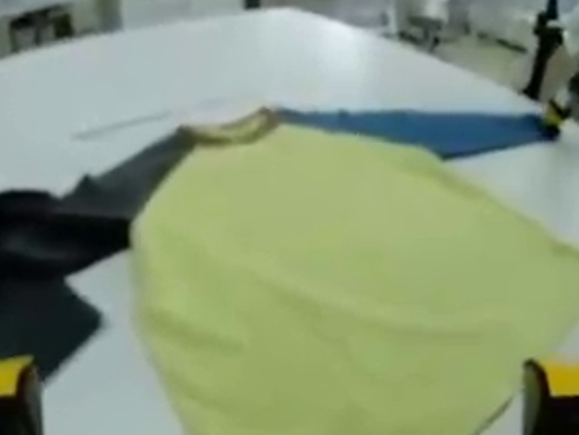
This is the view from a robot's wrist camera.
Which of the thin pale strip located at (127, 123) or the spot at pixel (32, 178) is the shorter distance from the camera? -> the spot at pixel (32, 178)
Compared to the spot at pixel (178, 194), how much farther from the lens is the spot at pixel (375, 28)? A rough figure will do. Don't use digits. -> two thousand one hundred twenty-nine millimetres
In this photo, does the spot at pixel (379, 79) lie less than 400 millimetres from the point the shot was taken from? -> no
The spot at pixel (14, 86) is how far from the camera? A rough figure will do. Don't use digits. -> six hundred forty-one millimetres
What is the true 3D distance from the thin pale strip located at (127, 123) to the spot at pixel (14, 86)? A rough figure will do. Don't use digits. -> three hundred sixty millimetres
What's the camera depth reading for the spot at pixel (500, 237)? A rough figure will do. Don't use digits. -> three hundred fifty-two millimetres
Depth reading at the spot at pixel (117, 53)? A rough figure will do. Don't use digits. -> seven hundred eighty-one millimetres
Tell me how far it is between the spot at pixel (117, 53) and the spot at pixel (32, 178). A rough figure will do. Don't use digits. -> four hundred ninety millimetres
